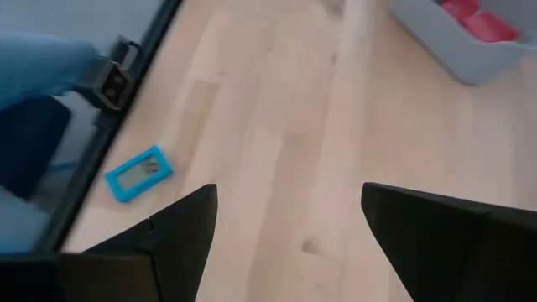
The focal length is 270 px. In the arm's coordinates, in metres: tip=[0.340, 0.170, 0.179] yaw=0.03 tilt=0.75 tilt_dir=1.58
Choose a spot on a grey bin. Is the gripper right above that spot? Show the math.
Grey bin: at (474, 59)
Going straight down, the gripper lands at: (274, 238)
Offset right in the image ≈ 0.252 m
Offset up in the image ≈ 0.212 m
Image right, in the arm's axes = (cos(yaw), sin(yaw)) = (cos(0.03), sin(0.03)) = (1.000, 0.030)
Image up, in the arm's axes = (-sin(yaw), cos(yaw)) = (-0.030, 1.000)
Move = offset right × image right + offset up × image up = 0.252 × (1.000, 0.030) + 0.212 × (-0.030, 1.000) = (0.246, 0.220) m
New position = tip + move = (0.340, 0.170) + (0.246, 0.220) = (0.586, 0.390) m
Length of the move = √(0.246² + 0.220²) = 0.330 m
Lined up (within 0.02 m)? 0.330 ≥ 0.02, so no
